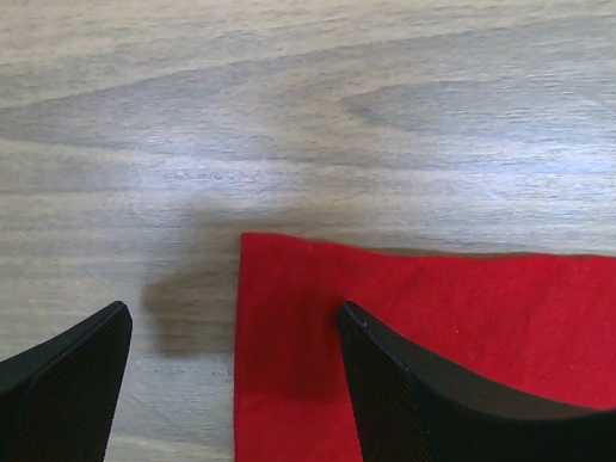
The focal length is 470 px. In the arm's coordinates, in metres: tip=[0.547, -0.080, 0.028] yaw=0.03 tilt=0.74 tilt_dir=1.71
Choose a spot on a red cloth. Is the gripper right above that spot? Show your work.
Red cloth: at (536, 322)
Spot straight below the gripper: (236, 300)
Error right in the picture ~ 0.097 m
Error up in the picture ~ -0.006 m
Picture right, in the arm's axes = (cos(yaw), sin(yaw)) = (cos(0.03), sin(0.03)) = (1.000, 0.030)
Picture up, in the arm's axes = (-sin(yaw), cos(yaw)) = (-0.030, 1.000)
Move = error right * picture right + error up * picture up = 0.097 * (1.000, 0.030) + (-0.006) * (-0.030, 1.000) = (0.097, -0.003) m
Goal = tip + move = (0.547, -0.080) + (0.097, -0.003) = (0.644, -0.083) m
Distance to move = sqrt(0.097**2 + (-0.003)**2) = 0.097 m
Lined up (within 0.02 m)? 0.097 >= 0.02, so no
